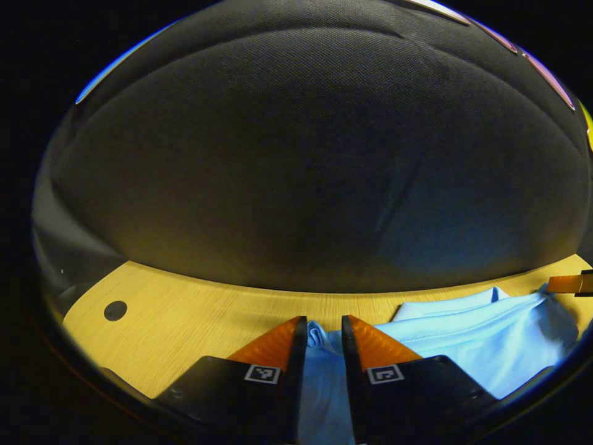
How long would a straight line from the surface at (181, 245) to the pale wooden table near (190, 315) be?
Straight line: 8.7 centimetres.
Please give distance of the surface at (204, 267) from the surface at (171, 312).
About 7.8 centimetres apart.
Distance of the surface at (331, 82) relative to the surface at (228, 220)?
Just about 12.7 centimetres.
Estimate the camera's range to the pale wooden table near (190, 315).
Depth: 17.3 centimetres.
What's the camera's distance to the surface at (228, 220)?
Around 14.8 centimetres.
